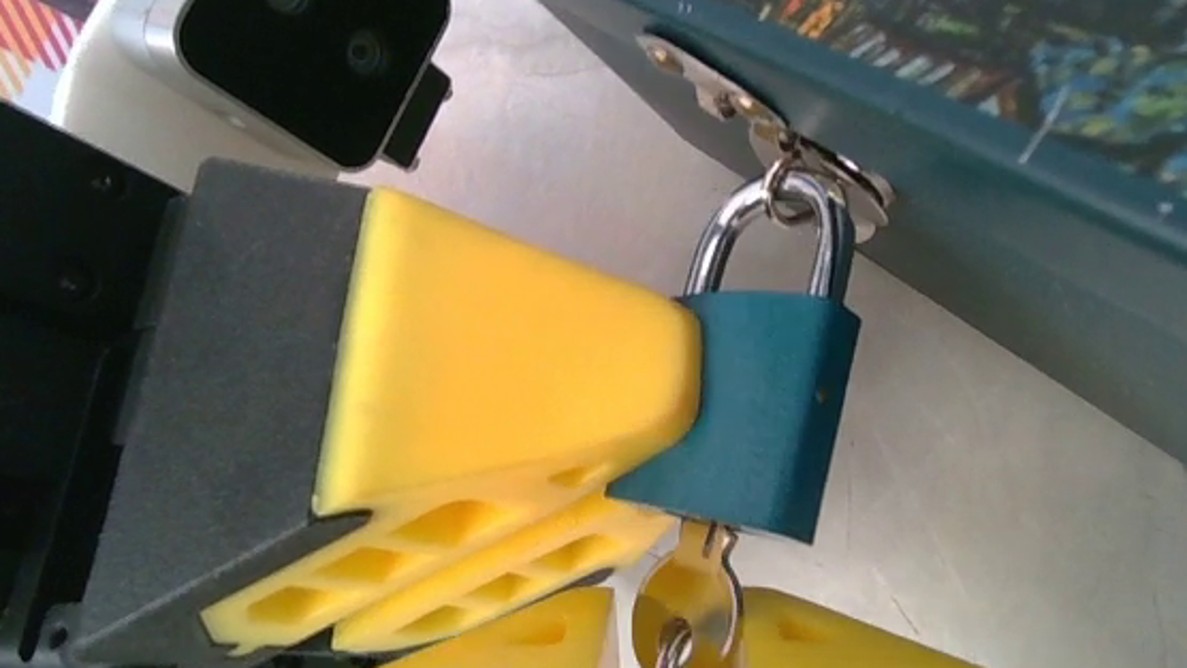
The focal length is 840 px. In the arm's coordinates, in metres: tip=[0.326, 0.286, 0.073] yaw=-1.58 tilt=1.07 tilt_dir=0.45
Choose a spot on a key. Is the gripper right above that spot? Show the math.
Key: pixel (688, 594)
Spot straight below the gripper: (669, 630)
Gap right in the picture ≈ 0.009 m
Gap up in the picture ≈ 0.002 m
Picture right, in the arm's axes = (cos(yaw), sin(yaw)) = (cos(-1.58), sin(-1.58)) = (-0.009, -1.000)
Picture up, in the arm's axes = (-sin(yaw), cos(yaw)) = (1.000, -0.009)
Move = gap right × picture right + gap up × picture up = 0.009 × (-0.009, -1.000) + 0.002 × (1.000, -0.009) = (0.002, -0.009) m
Target = tip + move = (0.326, 0.286) + (0.002, -0.009) = (0.328, 0.277) m
Distance to move = √(0.002² + (-0.009)²) = 0.009 m
Lined up (within 0.02 m)? 0.009 < 0.02, so yes
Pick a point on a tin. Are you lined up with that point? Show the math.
Tin: pixel (1094, 13)
Spot straight below the gripper: (669, 630)
Gap right in the picture ≈ 0.058 m
Gap up in the picture ≈ 0.040 m
Picture right, in the arm's axes = (cos(yaw), sin(yaw)) = (cos(-1.58), sin(-1.58)) = (-0.009, -1.000)
Picture up, in the arm's axes = (-sin(yaw), cos(yaw)) = (1.000, -0.009)
Move = gap right × picture right + gap up × picture up = 0.058 × (-0.009, -1.000) + 0.040 × (1.000, -0.009) = (0.039, -0.058) m
Target = tip + move = (0.326, 0.286) + (0.039, -0.058) = (0.365, 0.228) m
Distance to move = √(0.039² + (-0.058)²) = 0.070 m
Lined up (within 0.02 m)? 0.070 ≥ 0.02, so no
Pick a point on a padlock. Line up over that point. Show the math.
Padlock: pixel (763, 408)
Spot straight below the gripper: (669, 630)
Gap right in the picture ≈ 0.020 m
Gap up in the picture ≈ 0.018 m
Picture right, in the arm's axes = (cos(yaw), sin(yaw)) = (cos(-1.58), sin(-1.58)) = (-0.009, -1.000)
Picture up, in the arm's axes = (-sin(yaw), cos(yaw)) = (1.000, -0.009)
Move = gap right × picture right + gap up × picture up = 0.020 × (-0.009, -1.000) + 0.018 × (1.000, -0.009) = (0.018, -0.020) m
Target = tip + move = (0.326, 0.286) + (0.018, -0.020) = (0.344, 0.266) m
Distance to move = √(0.018² + (-0.020)²) = 0.027 m
Lined up already (within 0.02 m)? 0.027 ≥ 0.02, so no
